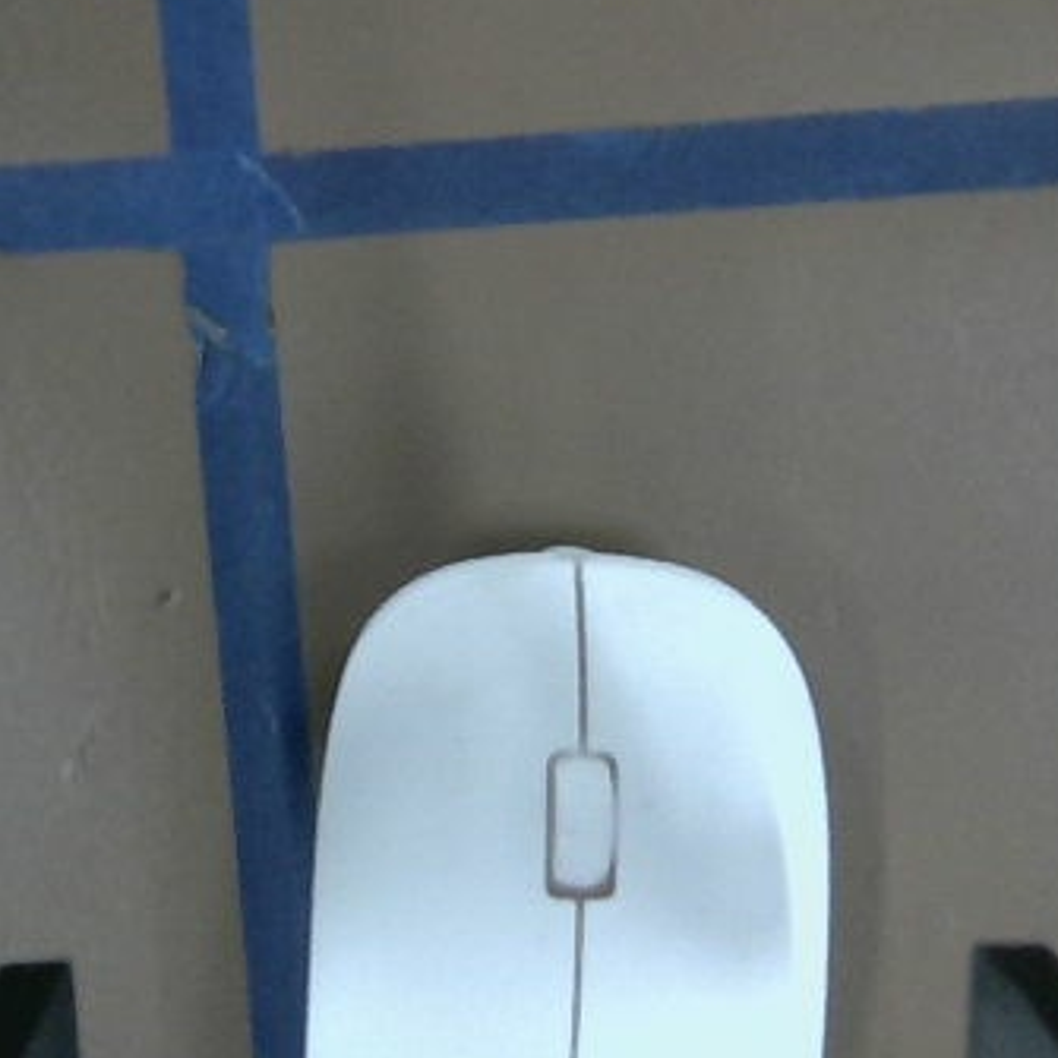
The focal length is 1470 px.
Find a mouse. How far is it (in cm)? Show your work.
Position in the image: (570, 945)
Edges: (313, 875), (827, 891)
Apparent size = sqrt((827 - 313)^2 + (891 - 875)^2) = 514 px
True size: about 5.9 cm
Depth = focal length * true size / apparent size = 1470 * 5.9 / 514 = 16.9 cm
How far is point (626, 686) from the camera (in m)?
0.17
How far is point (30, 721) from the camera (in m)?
0.18
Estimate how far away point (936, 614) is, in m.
0.18
